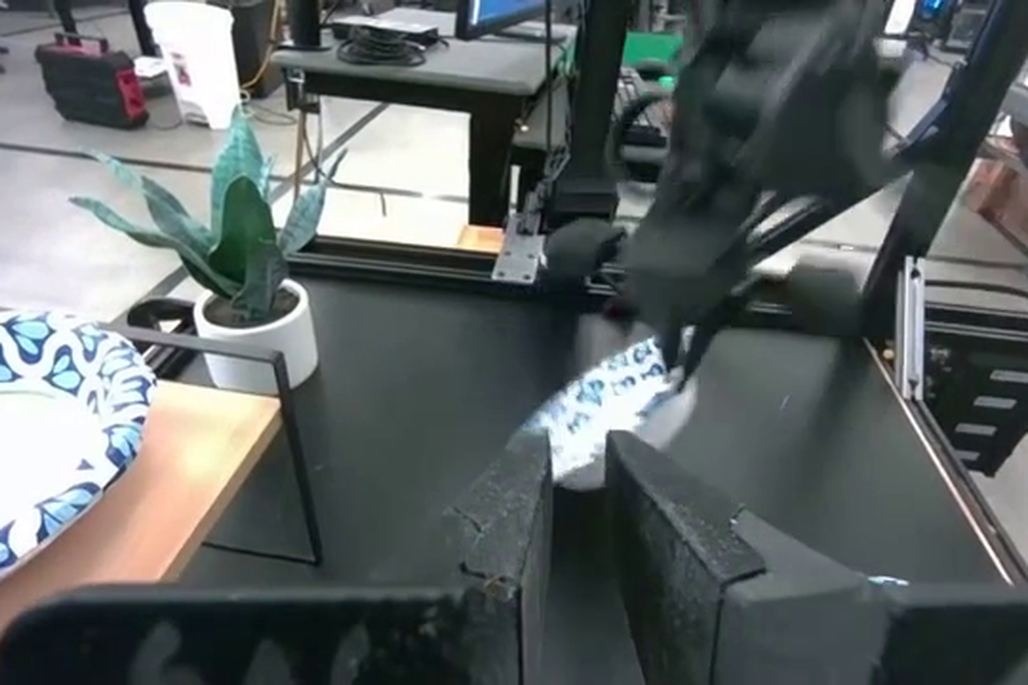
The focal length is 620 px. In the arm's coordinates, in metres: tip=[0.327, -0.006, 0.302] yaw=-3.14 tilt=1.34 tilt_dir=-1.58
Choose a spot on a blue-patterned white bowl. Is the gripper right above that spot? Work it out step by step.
Blue-patterned white bowl: at (29, 381)
Spot straight below the gripper: below the picture
Error right in the picture ≈ -0.256 m
Error up in the picture ≈ 0.168 m
Picture right, in the arm's axes = (cos(yaw), sin(yaw)) = (cos(-3.14), sin(-3.14)) = (-1.000, -0.002)
Picture up, in the arm's axes = (-sin(yaw), cos(yaw)) = (0.002, -1.000)
Move = error right · picture right + error up · picture up = -0.256 · (-1.000, -0.002) + 0.168 · (0.002, -1.000) = (0.256, -0.167) m
New position = tip + move = (0.327, -0.006) + (0.256, -0.167) = (0.583, -0.173) m
Distance to move = √(0.256² + (-0.167)²) = 0.306 m
Lined up (within 0.02 m)? 0.306 ≥ 0.02, so no
